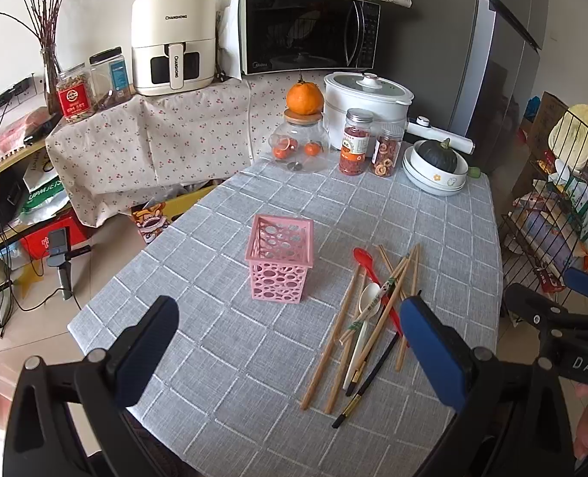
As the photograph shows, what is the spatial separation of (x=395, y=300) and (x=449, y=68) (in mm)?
776

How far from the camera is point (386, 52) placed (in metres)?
0.787

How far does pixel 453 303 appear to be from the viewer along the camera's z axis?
0.370m

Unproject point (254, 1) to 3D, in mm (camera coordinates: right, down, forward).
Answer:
(-89, -551, 424)

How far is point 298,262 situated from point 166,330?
21.5 cm

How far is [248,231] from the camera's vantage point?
1.484 feet

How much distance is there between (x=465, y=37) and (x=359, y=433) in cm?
99.7

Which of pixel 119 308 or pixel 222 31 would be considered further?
pixel 222 31

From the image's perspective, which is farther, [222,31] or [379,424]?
[222,31]

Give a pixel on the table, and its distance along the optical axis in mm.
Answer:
(231, 383), 284 mm

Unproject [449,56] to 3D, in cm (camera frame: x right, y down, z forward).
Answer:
(51.4, -58.3, 59.4)

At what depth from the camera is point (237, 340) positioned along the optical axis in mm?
325

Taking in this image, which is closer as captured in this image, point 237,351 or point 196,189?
point 237,351

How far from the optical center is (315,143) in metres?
0.607

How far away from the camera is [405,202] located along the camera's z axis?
0.531 metres

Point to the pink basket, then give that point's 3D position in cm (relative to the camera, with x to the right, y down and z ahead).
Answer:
(281,263), at (-1.4, 2.8, 29.4)

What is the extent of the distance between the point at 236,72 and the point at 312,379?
71.3cm

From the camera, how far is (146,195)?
664mm

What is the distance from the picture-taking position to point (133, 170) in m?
0.602
